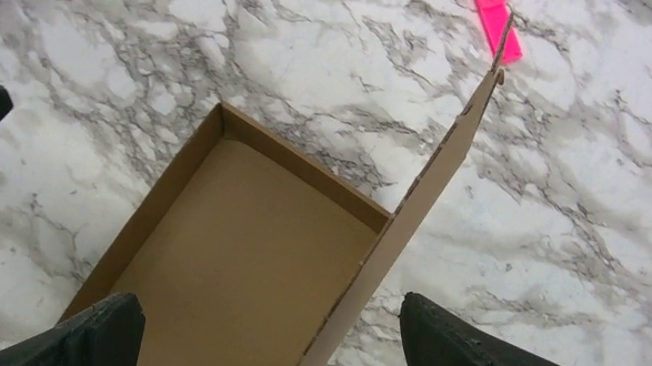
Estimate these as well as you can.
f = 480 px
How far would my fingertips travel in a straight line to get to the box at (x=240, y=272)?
approx. 0.292 m
